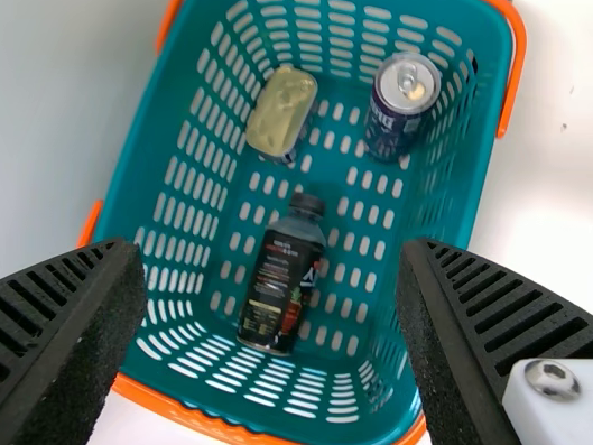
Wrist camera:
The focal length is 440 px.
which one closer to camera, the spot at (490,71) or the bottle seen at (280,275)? The spot at (490,71) is in front.
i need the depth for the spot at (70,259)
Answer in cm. Maybe 10.5 cm.
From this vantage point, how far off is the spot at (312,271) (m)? 0.440 m or so.
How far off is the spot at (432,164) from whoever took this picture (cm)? Its depth is about 43.4 cm.
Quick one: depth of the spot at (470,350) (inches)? About 3.2 in from the camera.
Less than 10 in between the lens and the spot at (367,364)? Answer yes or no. no
